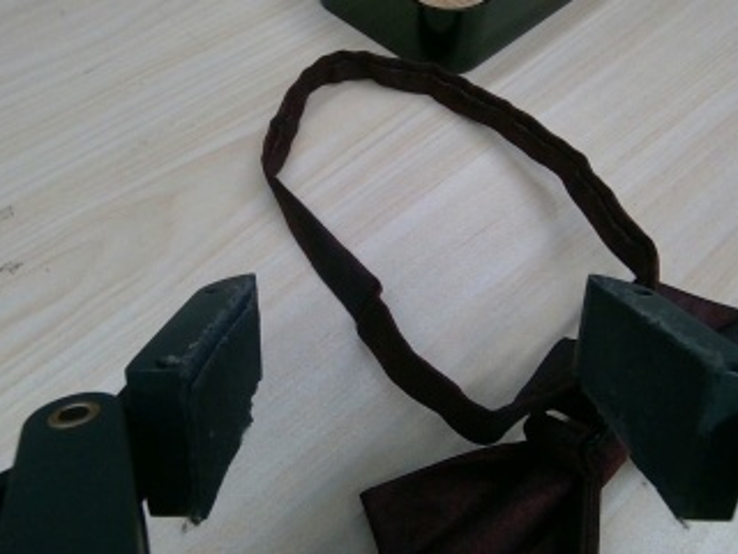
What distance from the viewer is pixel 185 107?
0.21 metres

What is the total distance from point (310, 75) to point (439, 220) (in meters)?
0.09

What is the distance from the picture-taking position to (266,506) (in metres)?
0.13

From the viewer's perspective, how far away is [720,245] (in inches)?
6.53

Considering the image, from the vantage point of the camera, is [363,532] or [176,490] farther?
[363,532]

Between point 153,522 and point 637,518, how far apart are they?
122 millimetres

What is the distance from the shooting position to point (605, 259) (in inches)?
6.53

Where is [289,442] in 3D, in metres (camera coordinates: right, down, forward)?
(-0.023, 0.047, 0.142)

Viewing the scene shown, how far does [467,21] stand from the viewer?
7.60 inches

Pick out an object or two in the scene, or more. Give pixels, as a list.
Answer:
- dark maroon bow tie (487, 495)

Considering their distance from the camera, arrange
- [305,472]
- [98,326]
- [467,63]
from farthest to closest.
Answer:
1. [467,63]
2. [98,326]
3. [305,472]

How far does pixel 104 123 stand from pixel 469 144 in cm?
15.2

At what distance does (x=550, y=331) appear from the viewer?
0.506 ft

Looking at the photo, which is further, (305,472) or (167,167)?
(167,167)

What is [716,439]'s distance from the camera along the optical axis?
0.215 feet

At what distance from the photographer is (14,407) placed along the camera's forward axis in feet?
0.49

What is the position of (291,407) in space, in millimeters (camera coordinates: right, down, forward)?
(-23, 38, 147)
